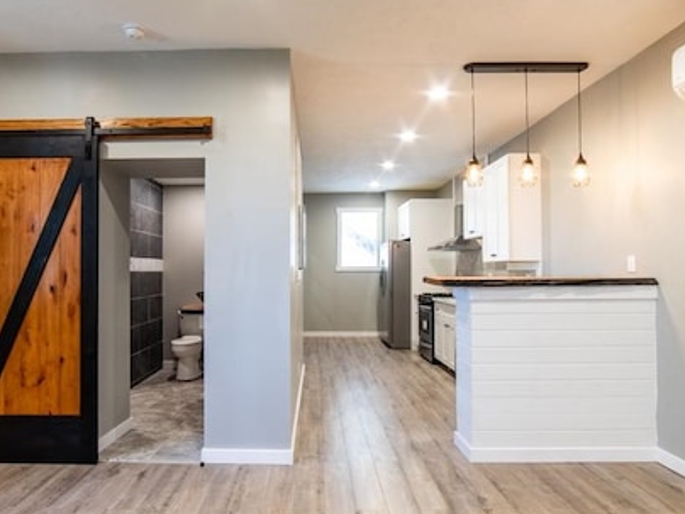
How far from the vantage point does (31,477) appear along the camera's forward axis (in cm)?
279

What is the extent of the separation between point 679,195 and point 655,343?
3.15ft

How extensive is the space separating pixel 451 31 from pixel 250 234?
5.84ft

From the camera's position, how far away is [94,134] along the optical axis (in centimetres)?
305

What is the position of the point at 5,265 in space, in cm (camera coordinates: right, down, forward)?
(-222, 6, 301)

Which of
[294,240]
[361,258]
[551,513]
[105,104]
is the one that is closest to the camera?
[551,513]

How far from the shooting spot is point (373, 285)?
894 cm

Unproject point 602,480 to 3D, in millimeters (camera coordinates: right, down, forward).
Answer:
(1525, 1326, 2971)

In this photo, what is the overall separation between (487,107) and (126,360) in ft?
12.4

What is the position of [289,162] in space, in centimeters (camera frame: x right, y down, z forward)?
(-37, -63, 320)

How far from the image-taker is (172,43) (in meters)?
3.04

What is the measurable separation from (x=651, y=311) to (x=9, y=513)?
398 cm

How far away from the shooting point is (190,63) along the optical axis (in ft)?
10.4

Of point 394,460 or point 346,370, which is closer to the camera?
point 394,460

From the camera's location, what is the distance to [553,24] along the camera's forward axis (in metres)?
3.01

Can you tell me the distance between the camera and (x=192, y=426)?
12.3 feet

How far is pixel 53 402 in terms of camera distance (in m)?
3.01

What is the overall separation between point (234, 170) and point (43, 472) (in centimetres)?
225

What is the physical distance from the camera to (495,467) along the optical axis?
3141 millimetres

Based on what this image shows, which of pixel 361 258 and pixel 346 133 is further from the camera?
pixel 361 258

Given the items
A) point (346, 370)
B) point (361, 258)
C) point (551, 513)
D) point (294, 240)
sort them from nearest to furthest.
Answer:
point (551, 513), point (294, 240), point (346, 370), point (361, 258)

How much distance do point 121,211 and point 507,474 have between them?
10.5 feet

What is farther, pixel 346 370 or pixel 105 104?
pixel 346 370
